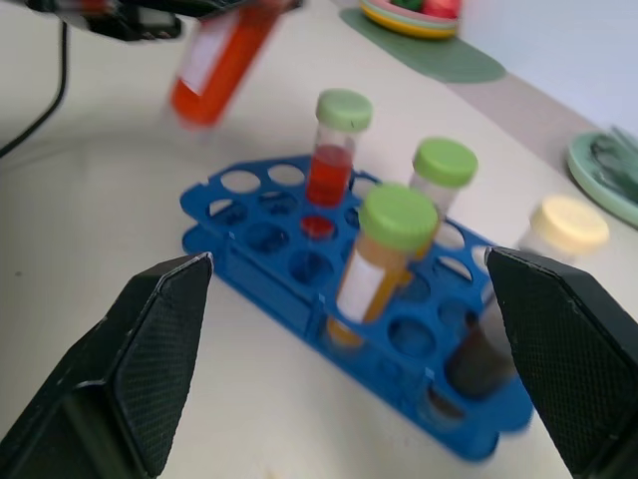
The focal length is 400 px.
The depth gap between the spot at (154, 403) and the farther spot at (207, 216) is 19.9cm.
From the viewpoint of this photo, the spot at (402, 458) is 21.6cm away.
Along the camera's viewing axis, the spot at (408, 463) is 21.4cm out.
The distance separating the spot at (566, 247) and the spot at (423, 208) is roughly 7.5cm.
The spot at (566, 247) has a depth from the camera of 19.0cm.
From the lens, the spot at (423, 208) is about 18.4cm away.
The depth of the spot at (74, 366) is 5.7cm.
